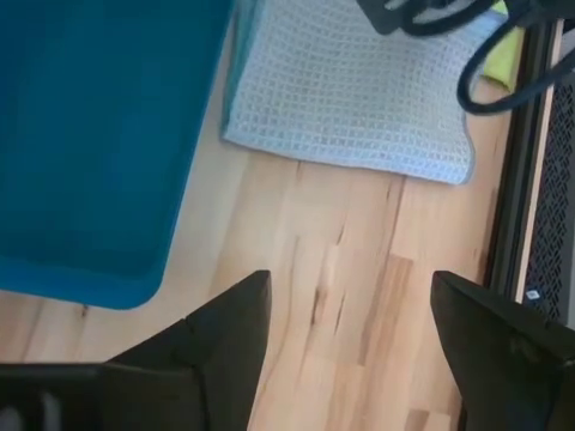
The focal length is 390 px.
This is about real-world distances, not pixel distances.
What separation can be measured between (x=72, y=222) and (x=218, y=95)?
5.31 inches

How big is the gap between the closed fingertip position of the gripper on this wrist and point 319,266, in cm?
19.5

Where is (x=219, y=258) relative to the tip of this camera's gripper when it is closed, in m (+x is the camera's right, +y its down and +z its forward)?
(-0.068, 0.012, 0.179)

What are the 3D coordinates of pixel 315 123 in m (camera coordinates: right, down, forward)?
(0.022, -0.069, 0.294)

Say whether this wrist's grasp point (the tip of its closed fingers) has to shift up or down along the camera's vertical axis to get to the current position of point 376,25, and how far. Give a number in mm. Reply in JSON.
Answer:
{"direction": "up", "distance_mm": 147}

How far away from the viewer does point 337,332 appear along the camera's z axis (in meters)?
0.299

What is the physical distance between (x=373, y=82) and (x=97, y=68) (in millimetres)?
201

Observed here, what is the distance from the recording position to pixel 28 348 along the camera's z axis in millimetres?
255

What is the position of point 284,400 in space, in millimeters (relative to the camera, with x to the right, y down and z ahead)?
(-2, 136, 285)

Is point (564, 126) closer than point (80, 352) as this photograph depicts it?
No

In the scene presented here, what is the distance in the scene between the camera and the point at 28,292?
0.781 feet

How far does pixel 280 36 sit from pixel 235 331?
281 millimetres

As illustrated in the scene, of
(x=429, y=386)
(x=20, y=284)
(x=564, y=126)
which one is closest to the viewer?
(x=20, y=284)

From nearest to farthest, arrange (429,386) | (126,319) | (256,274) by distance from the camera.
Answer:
1. (256,274)
2. (126,319)
3. (429,386)

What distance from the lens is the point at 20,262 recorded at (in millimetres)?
259

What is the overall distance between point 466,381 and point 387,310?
0.766 ft

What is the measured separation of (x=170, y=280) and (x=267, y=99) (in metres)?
0.147

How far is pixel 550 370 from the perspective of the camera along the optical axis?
0.058 m

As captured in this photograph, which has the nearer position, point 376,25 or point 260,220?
point 376,25

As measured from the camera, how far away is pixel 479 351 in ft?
0.257

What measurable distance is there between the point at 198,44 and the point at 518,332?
297 millimetres

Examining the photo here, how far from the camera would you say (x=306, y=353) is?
29.2 centimetres

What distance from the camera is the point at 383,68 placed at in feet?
1.014

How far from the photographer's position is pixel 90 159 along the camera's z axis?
0.274 metres

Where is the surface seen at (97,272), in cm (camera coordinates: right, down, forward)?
(-12.6, 3.8, 26.8)

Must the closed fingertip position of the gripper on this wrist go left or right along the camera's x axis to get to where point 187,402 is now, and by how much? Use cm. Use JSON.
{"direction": "left", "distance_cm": 3.3}

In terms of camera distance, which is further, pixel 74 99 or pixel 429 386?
pixel 429 386
